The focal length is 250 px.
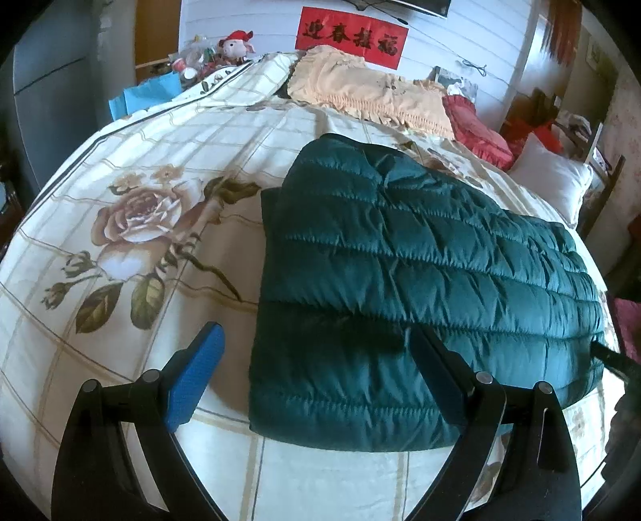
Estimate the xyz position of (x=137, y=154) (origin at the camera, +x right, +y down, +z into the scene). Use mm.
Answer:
(-329, -197, 332)

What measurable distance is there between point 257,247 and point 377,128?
496 millimetres

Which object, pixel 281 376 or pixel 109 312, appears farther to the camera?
pixel 109 312

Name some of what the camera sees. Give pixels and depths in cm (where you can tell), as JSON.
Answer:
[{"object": "red banner", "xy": [353, 36]}, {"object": "white pillow", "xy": [552, 184]}, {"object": "cream bedspread", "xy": [160, 160], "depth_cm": 32.7}, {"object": "peach frilled cloth", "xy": [360, 88], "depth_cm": 73.3}, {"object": "red cushion", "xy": [476, 128], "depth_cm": 75.0}, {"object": "dark green quilted puffer jacket", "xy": [400, 273], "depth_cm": 13.6}]

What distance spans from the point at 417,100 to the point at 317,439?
1.049 metres

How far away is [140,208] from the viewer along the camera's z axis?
0.828 feet

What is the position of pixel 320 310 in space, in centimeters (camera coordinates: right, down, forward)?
(0.2, 2.6, 13.0)

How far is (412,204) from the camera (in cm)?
16.3

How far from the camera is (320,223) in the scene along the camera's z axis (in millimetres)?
149

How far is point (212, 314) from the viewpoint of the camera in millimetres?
187

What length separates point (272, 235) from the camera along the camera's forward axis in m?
0.156

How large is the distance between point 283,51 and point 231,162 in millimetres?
1003

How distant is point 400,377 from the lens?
0.114 m

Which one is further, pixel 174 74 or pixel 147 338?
pixel 174 74

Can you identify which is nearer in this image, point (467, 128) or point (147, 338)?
point (147, 338)

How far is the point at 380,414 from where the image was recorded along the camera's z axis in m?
0.110

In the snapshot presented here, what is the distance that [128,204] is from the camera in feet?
0.827

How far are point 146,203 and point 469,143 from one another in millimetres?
1019
